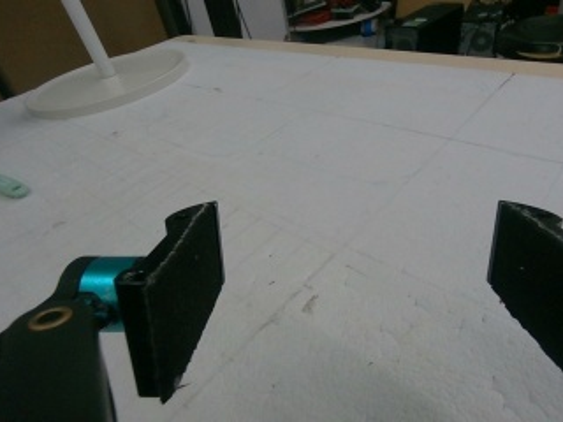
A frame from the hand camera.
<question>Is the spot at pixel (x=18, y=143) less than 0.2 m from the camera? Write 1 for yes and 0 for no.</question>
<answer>0</answer>
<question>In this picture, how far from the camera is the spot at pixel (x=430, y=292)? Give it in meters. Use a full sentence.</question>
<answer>The z-distance from the camera to the spot at pixel (x=430, y=292) is 0.163 m.</answer>
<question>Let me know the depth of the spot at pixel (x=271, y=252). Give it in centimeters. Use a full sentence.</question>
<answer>The spot at pixel (x=271, y=252) is at a depth of 20.7 cm.</answer>
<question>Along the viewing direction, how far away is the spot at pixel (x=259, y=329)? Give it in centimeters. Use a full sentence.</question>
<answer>From the viewpoint of this photo, the spot at pixel (x=259, y=329) is 16.9 cm away.</answer>
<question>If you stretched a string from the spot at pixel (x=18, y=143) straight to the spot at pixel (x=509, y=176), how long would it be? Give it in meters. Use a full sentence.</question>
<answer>The distance separating the spot at pixel (x=18, y=143) and the spot at pixel (x=509, y=176) is roughly 0.471 m.</answer>
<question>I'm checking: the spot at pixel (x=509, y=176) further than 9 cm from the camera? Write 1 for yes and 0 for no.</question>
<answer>1</answer>
